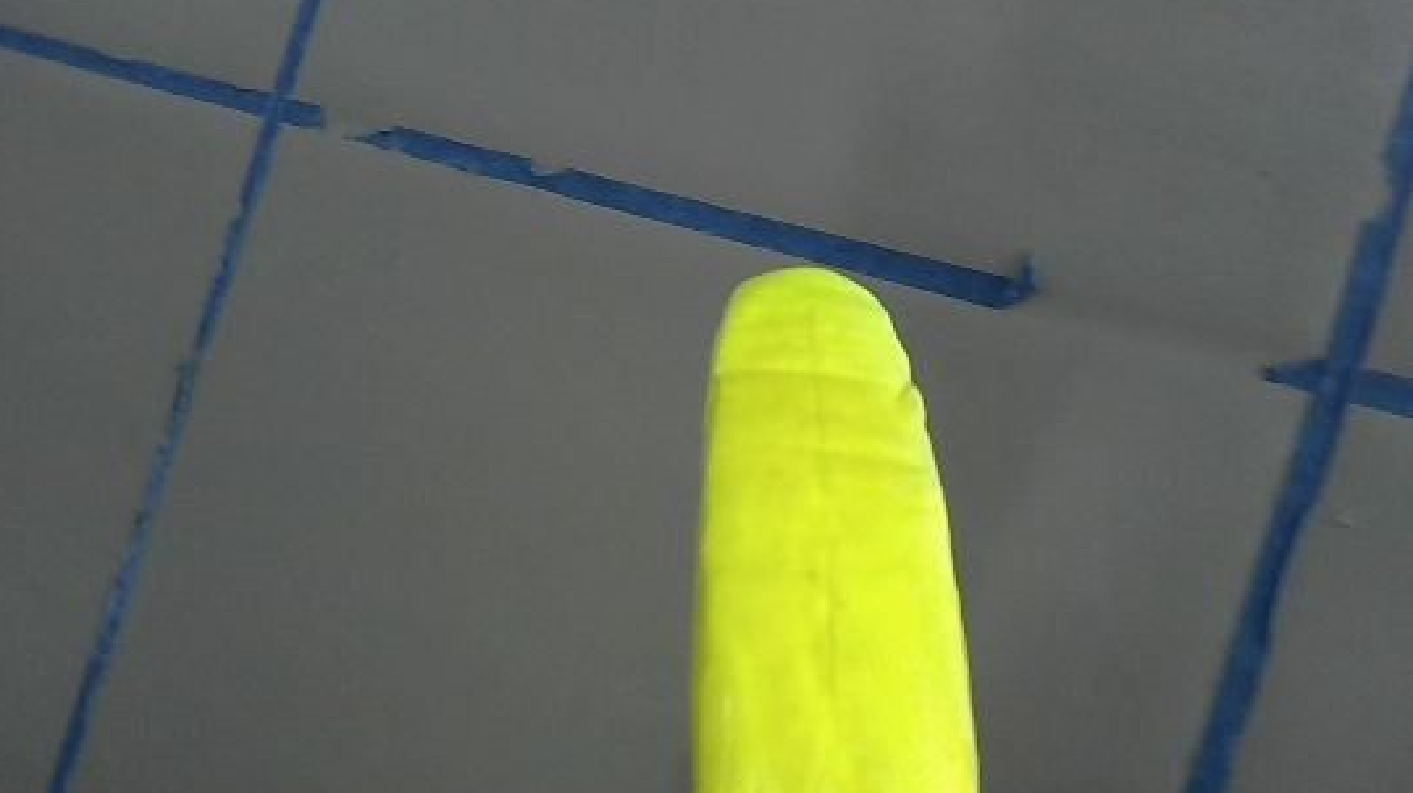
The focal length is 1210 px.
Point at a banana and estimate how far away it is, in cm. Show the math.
Pixel: (836, 754)
Edge pixels: (694, 649), (965, 649)
Size in pixels = 965 − 694 = 271 px
Physical size ≈ 2.7 cm
Distance = focal length × physical size / size in pixels = 1210 × 2.7 / 271 = 12.1 cm
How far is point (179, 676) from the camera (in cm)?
47.9
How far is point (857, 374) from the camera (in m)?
0.14
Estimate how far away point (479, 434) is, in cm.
43.9
